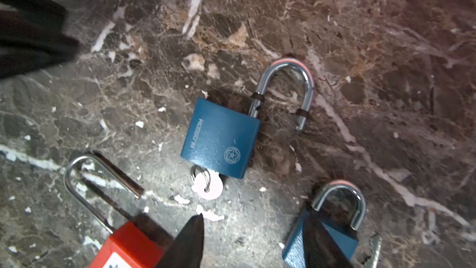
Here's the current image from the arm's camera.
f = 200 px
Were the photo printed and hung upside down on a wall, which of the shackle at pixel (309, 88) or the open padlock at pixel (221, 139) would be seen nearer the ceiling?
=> The open padlock.
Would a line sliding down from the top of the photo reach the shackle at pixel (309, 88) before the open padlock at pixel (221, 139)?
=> Yes.
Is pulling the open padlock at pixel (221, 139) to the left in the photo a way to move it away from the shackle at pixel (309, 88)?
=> Yes.
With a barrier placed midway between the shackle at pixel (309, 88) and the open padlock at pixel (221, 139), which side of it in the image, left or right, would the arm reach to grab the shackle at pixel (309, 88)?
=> Right.
